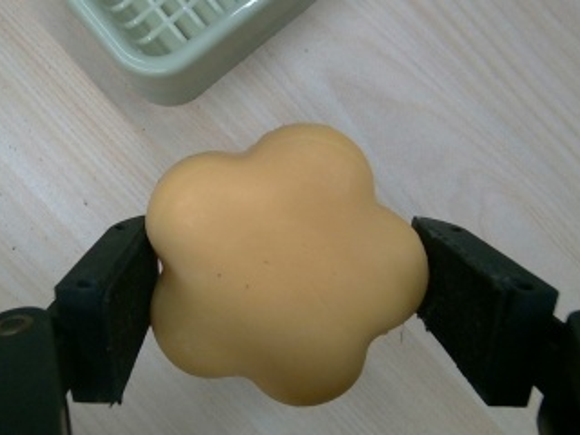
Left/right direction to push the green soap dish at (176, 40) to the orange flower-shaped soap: right.
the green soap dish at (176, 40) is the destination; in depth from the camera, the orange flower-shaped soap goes farther
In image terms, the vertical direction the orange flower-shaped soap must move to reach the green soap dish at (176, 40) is up.
